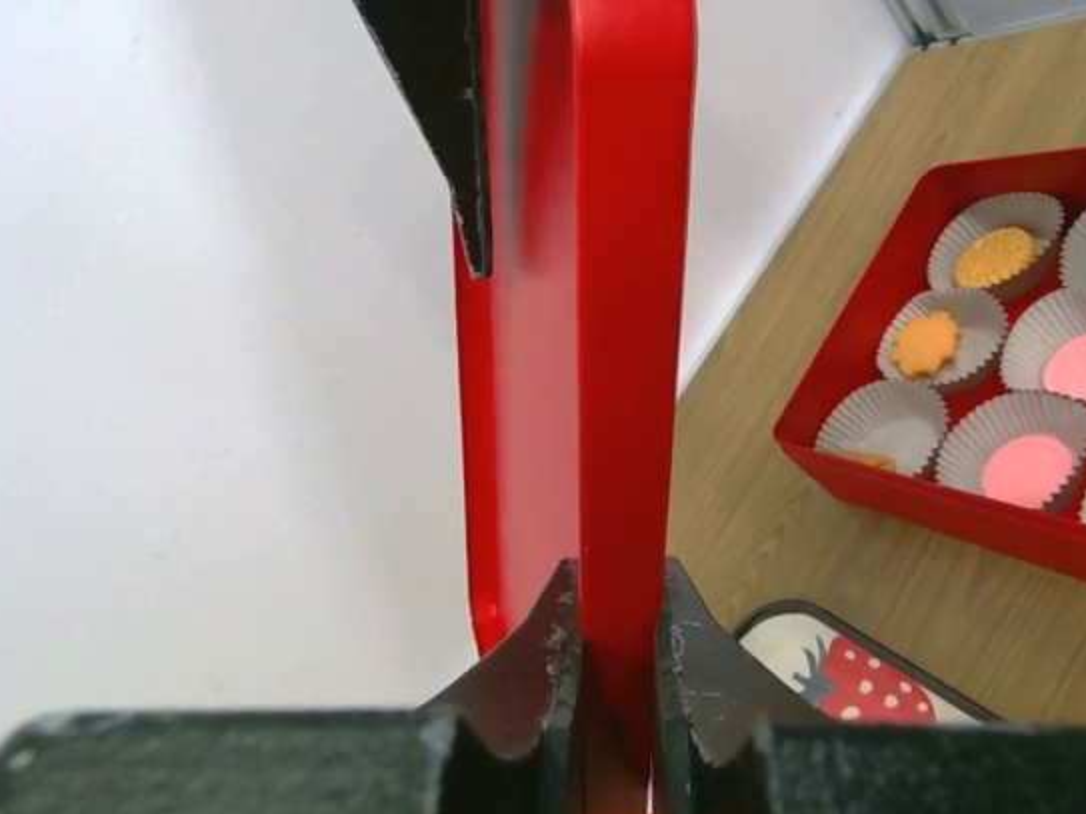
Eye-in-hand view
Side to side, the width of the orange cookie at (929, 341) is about 4.1 centimeters.
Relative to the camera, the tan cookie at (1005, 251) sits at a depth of 44.9 centimeters.
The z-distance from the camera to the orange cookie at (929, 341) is 45.9 centimeters.
